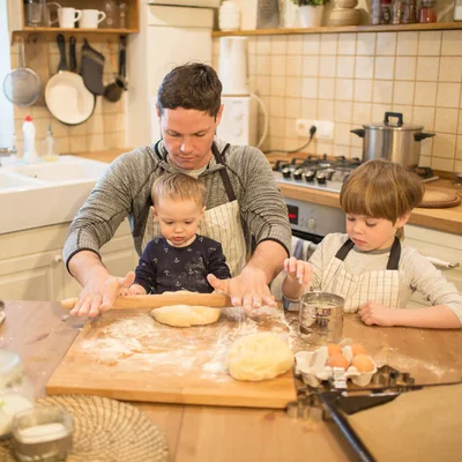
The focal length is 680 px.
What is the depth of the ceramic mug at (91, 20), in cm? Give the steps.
Edge pixels: (79, 17), (105, 17)
True span ≈ 11.8 cm
Span in the image = 105 − 79 = 26 px
Depth = focal length × true span / span in the image = 680 × 11.8 / 26 = 308.6 cm
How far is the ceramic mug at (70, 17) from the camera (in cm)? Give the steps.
Edge pixels: (57, 15), (80, 15)
True span ≈ 10.1 cm
Span in the image = 80 − 57 = 23 px
Depth = focal length × true span / span in the image = 680 × 10.1 / 23 = 298.6 cm
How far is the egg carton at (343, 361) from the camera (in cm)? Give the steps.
Edge pixels: (294, 367), (376, 366)
True span ≈ 13.7 cm
Span in the image = √((376 − 294)² + (367 − 366)²) = 82 px
Depth = focal length × true span / span in the image = 680 × 13.7 / 82 = 113.6 cm
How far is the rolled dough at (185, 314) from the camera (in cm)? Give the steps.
Edge pixels: (150, 314), (220, 314)
True span ≈ 14.2 cm
Span in the image = 220 − 150 = 70 px
Depth = focal length × true span / span in the image = 680 × 14.2 / 70 = 137.9 cm
